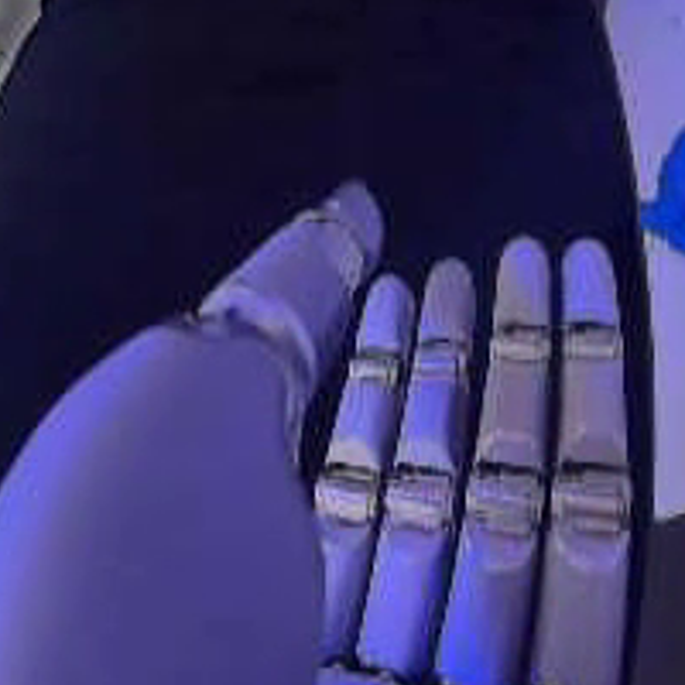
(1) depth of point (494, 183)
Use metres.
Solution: roughly 0.813 metres
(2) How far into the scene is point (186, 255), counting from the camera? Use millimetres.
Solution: roughly 848 millimetres
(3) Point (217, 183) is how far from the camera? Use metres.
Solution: roughly 0.897 metres
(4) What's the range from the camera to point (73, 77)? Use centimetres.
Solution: roughly 114.1 centimetres
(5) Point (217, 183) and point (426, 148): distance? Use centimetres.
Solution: roughly 41.3 centimetres
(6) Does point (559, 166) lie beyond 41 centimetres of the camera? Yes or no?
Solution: yes
